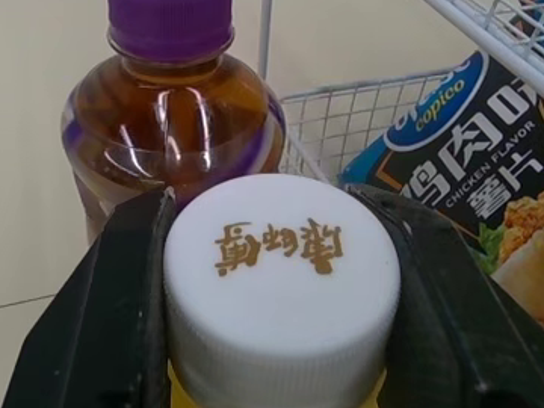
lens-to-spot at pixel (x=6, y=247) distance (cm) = 26.8
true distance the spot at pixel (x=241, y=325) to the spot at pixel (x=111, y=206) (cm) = 9.1
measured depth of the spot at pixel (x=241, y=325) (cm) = 7.0
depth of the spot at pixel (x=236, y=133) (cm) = 14.7
